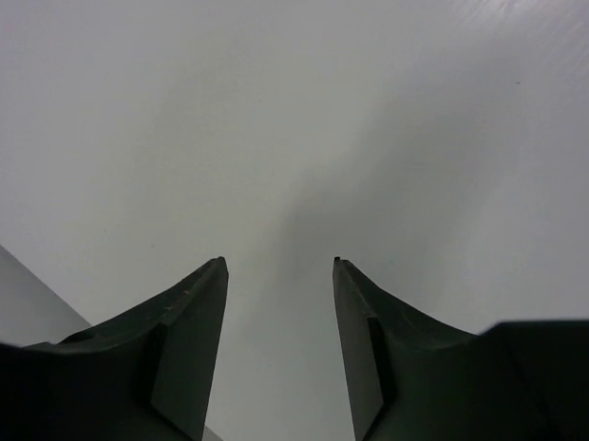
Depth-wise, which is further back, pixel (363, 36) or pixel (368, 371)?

pixel (363, 36)

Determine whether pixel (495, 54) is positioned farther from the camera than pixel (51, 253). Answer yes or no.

no

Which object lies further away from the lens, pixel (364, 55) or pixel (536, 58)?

pixel (364, 55)

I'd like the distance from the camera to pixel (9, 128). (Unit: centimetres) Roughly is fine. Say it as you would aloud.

thirty-two centimetres

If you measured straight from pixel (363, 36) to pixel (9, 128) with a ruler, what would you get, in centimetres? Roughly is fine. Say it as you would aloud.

thirty-one centimetres

